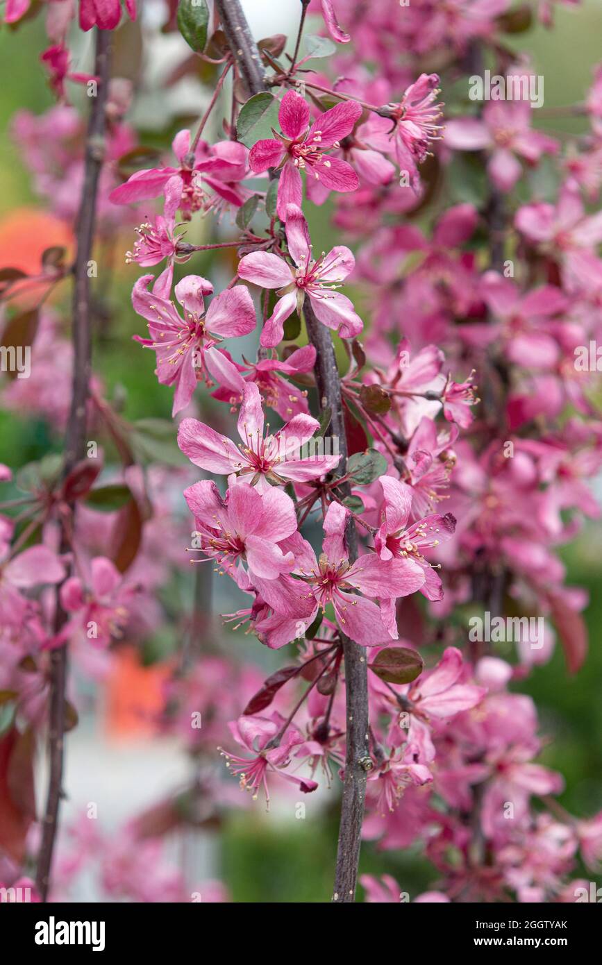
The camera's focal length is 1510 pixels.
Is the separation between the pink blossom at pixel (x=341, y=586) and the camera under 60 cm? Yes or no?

yes

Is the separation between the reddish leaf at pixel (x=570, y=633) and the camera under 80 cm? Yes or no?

yes

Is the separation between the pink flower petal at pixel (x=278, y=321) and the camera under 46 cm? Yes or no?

yes

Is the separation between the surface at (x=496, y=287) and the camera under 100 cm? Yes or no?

yes

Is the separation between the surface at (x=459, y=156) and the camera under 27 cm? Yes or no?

no

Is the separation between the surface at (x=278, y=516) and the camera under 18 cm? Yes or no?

no

